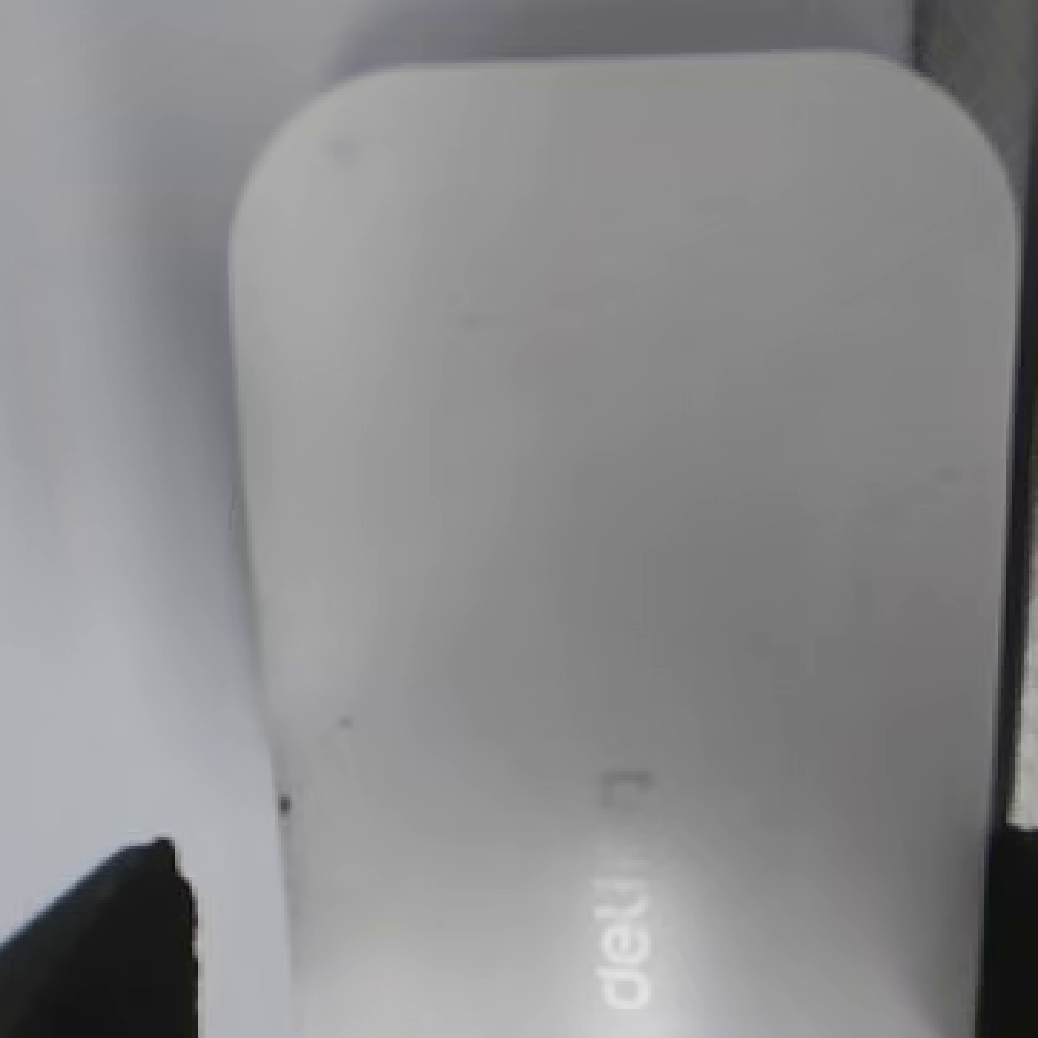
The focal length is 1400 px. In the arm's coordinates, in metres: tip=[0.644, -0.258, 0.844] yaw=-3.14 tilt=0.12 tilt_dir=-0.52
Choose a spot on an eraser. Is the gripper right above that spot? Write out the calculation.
Eraser: at (632, 721)
Where the gripper would land: (606, 768)
Gap right in the picture ≈ 0.004 m
Gap up in the picture ≈ 0.020 m
Picture right, in the arm's axes = (cos(yaw), sin(yaw)) = (cos(-3.14), sin(-3.14)) = (-1.000, -0.002)
Picture up, in the arm's axes = (-sin(yaw), cos(yaw)) = (0.002, -1.000)
Move = gap right · picture right + gap up · picture up = 0.004 · (-1.000, -0.002) + 0.020 · (0.002, -1.000) = (-0.004, -0.020) m
New position = tip + move = (0.644, -0.258) + (-0.004, -0.020) = (0.640, -0.278) m
Distance to move = √((-0.004)² + (-0.020)²) = 0.02040 m
Lined up (within 0.02 m)? 0.02040 ≥ 0.02, so no
